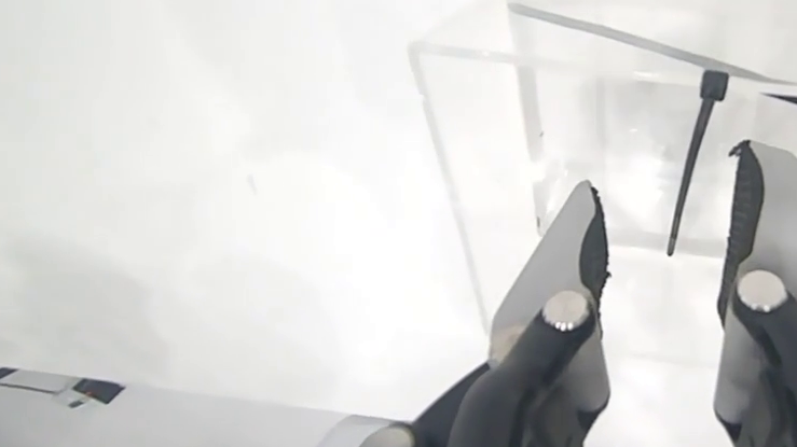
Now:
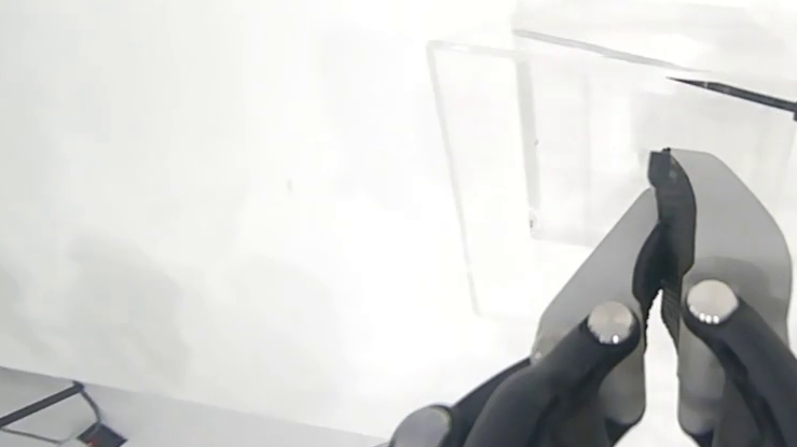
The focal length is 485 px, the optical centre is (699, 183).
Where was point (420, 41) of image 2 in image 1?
[387, 17]
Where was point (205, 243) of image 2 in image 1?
[163, 240]
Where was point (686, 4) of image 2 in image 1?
out of view
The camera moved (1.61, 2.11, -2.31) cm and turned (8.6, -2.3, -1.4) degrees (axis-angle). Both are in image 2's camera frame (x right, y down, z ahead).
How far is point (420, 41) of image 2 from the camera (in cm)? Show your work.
In image 1: (387, 17)
Lens distortion: small
With the camera's turn undone = (387, 17) rotated by (-8.6, 2.3, 1.4) degrees = (428, 91)
Shift in y = 91 - 41 = 50 px
Pixels from centre = 91 - 183 = -92 px
Depth = (focal length * move down - pixels from centre * move ahead) / shift = (485 * 2.11 - (-92) * (-2.31)) / 50 = (1023.35 - 212.52) / 50 = 810.83 / 50 = 16.2 cm
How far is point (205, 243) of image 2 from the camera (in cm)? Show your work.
In image 1: (163, 240)
Lens distortion: small
With the camera's turn undone = (163, 240) rotated by (-8.6, 2.3, 1.4) degrees = (189, 299)
Shift in y = 299 - 243 = 56 px
Pixels from centre = 299 - 183 = 116 px
Depth = (focal length * move down - pixels from centre * move ahead) / shift = (485 * 2.11 - 116 * (-2.31)) / 56 = (1023.35 - (-267.96)) / 56 = 1291.31 / 56 = 23.1 cm
